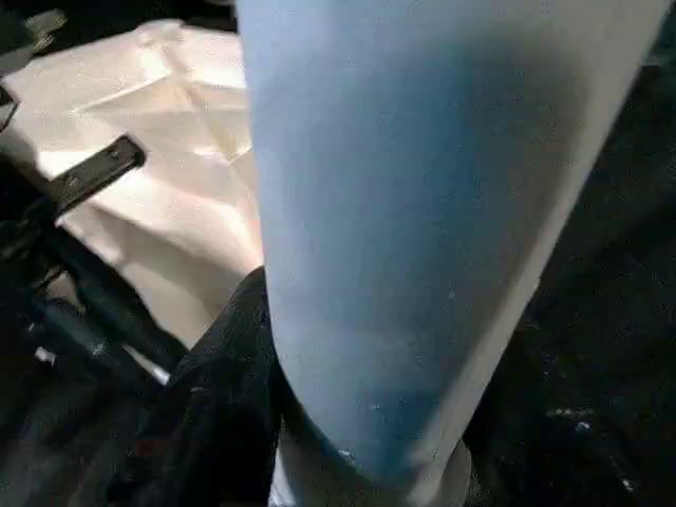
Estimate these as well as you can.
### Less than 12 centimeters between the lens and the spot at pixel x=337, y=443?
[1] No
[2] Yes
[2] Yes

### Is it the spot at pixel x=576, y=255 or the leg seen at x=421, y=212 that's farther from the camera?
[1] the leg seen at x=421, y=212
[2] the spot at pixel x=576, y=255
[2] the spot at pixel x=576, y=255

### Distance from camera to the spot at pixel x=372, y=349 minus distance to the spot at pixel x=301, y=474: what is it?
-2.1 centimeters

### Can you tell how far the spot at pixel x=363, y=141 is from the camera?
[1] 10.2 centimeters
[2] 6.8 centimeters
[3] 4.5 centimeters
[3] 4.5 centimeters

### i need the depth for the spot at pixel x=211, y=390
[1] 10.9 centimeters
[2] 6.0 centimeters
[2] 6.0 centimeters

